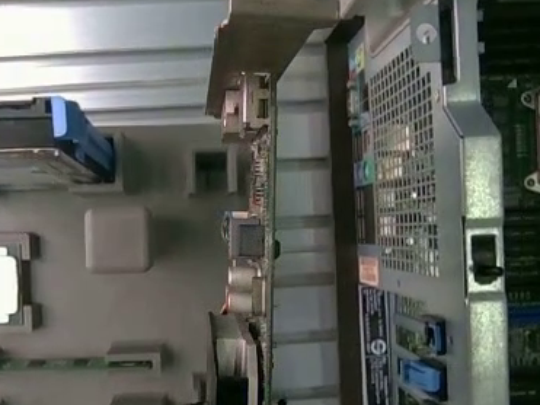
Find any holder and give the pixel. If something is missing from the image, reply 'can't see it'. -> (61, 396)
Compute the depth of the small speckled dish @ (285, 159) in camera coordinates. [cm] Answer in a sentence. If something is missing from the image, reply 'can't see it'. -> can't see it
